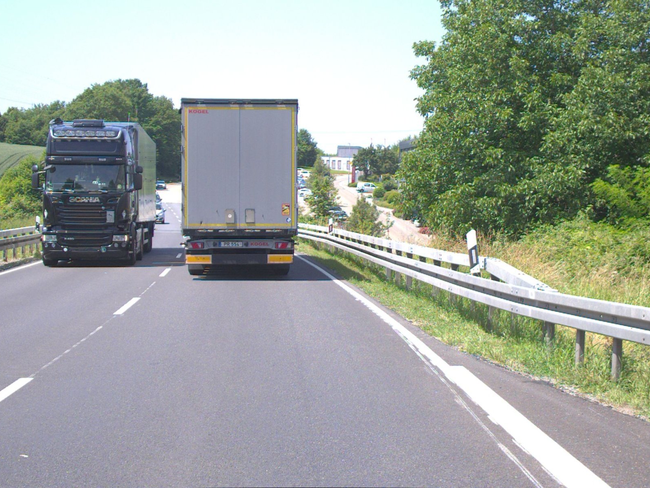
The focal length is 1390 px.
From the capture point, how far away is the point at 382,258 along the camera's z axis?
32.4 meters

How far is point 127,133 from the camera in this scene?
38.3 metres

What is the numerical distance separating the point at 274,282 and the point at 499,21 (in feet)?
61.8

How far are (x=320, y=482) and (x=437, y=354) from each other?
7.28 metres

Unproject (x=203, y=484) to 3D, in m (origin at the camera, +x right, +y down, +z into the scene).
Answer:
(-0.71, 1.39, 8.10)

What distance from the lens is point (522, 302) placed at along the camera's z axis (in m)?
15.9

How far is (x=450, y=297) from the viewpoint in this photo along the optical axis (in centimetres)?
2311

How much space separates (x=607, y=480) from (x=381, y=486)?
1.37m

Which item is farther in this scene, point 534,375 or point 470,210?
point 470,210

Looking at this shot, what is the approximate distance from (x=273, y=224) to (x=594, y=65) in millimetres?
20271

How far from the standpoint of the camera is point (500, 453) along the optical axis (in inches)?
365

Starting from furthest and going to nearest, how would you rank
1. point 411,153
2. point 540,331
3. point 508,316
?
1. point 411,153
2. point 508,316
3. point 540,331

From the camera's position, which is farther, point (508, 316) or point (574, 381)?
point (508, 316)

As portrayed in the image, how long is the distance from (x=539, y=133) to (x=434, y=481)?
127 feet

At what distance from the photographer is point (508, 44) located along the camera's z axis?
1787 inches

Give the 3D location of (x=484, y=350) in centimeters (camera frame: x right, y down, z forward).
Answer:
(178, 118, 1565)

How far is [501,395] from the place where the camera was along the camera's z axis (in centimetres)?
1210

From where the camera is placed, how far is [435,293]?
81.7ft

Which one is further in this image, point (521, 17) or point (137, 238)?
point (521, 17)

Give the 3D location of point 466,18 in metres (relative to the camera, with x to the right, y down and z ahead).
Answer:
(4.89, -7.70, 48.00)

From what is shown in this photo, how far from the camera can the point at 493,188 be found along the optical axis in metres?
47.3

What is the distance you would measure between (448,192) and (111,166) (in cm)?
1435

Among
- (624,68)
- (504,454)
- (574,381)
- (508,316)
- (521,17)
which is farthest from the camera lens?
(521,17)
